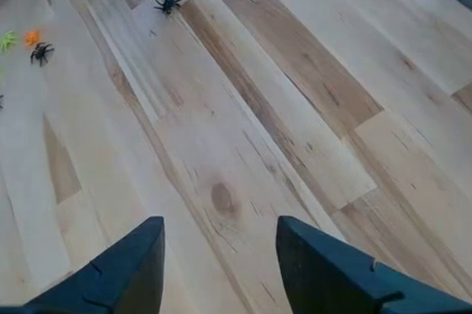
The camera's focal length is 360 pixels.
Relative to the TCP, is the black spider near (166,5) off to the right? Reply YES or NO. NO
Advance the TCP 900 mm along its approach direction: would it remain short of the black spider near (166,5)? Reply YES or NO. NO
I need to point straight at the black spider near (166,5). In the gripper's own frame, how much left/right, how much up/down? left by 41 mm, up by 86 mm
